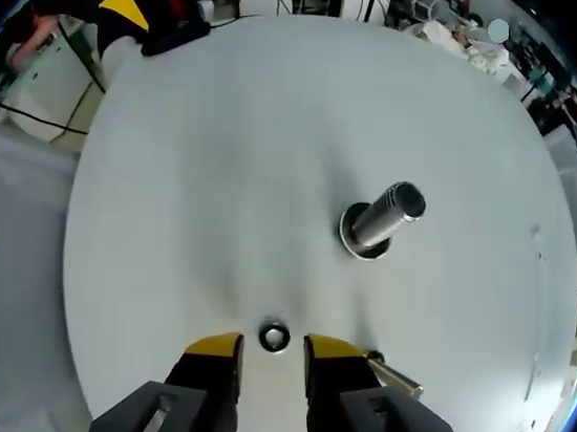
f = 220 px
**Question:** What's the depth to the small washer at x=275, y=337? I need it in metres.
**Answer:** 0.128

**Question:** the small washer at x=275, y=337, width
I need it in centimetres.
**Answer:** 1.9

